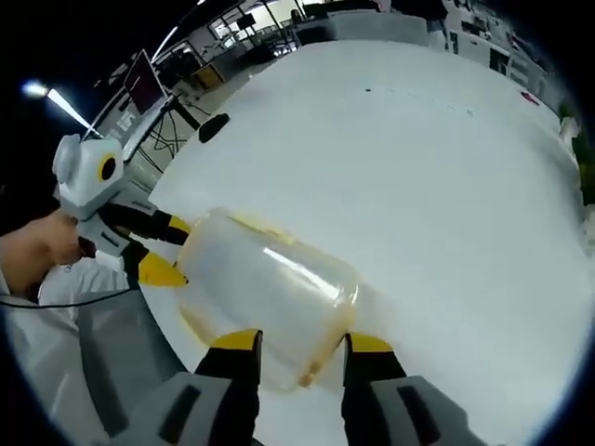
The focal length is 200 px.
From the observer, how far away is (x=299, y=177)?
26.6 cm

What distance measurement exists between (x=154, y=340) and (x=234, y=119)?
54.1 centimetres

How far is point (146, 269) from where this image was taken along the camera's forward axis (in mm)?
136

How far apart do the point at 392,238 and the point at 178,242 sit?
0.811ft

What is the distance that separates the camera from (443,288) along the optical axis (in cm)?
15.3

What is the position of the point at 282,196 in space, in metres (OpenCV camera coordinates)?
(-0.022, -0.056, 0.264)

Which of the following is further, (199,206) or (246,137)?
(246,137)

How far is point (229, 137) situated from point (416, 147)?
15.20 inches

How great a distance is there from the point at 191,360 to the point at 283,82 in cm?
68.3

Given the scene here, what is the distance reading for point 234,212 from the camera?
286 mm

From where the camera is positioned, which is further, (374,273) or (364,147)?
(364,147)

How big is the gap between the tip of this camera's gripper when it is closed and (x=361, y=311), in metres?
0.07

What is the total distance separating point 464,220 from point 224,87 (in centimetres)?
470.6

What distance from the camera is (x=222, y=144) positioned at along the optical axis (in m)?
0.39

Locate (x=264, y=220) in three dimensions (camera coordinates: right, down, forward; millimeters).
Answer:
(-45, -22, 258)

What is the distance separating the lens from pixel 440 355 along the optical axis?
0.421 ft

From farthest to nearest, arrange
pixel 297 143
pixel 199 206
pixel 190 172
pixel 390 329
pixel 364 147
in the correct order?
pixel 190 172 > pixel 199 206 > pixel 297 143 > pixel 364 147 > pixel 390 329

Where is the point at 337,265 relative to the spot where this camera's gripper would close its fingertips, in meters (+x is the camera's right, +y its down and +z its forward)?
(0.029, -0.026, 0.074)

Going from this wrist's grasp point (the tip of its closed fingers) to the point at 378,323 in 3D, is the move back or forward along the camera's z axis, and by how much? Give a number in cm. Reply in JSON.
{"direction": "forward", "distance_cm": 3.8}

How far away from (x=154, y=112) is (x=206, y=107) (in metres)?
3.44

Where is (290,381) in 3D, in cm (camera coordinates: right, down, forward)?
(-0.8, 15.1, 16.5)

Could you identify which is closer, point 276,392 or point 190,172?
point 276,392

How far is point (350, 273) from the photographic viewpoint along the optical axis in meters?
0.19

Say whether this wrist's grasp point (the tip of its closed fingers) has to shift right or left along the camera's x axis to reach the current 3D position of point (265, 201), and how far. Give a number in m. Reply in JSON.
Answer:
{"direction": "left", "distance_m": 0.058}

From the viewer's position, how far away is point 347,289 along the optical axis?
18.5cm

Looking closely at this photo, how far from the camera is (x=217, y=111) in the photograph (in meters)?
0.51

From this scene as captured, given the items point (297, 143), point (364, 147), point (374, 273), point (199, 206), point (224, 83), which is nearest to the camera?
point (374, 273)
